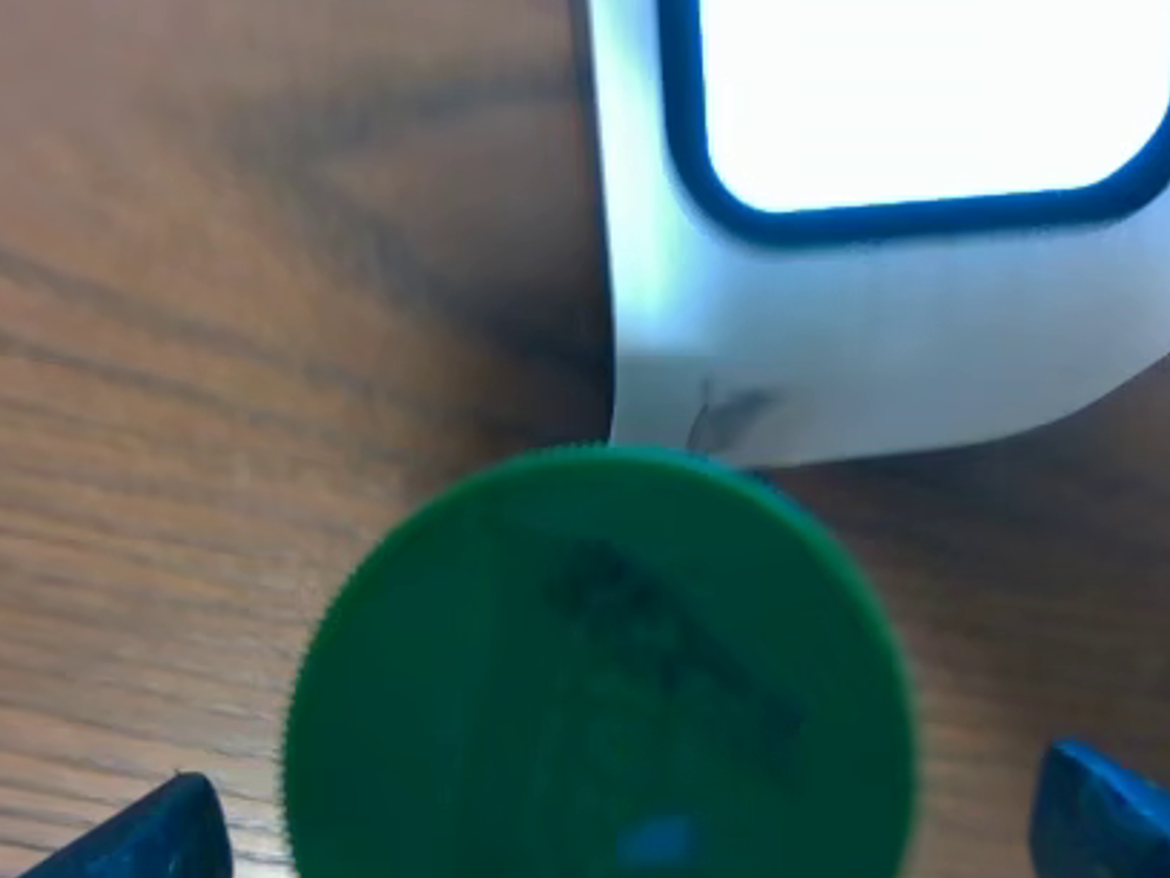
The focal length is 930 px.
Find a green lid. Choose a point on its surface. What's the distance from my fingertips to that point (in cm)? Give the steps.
Where the fingertips would meet: at (606, 843), depth ≈ 9.5 cm
Green lid: at (600, 767), depth ≈ 9.7 cm
Forward = object depth - fingertip depth = 9.7 - 9.5 = 0.2 cm
Right of the fingertips ≈ -0.1 cm
Down from the fingertips ≈ -0.7 cm
Total distance = √(forward² + right² + down²) = √(0.2² + (-0.1)² + (-0.7)²) = 0.7 cm
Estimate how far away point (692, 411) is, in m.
0.13
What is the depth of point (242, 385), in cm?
17.6
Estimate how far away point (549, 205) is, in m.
0.18
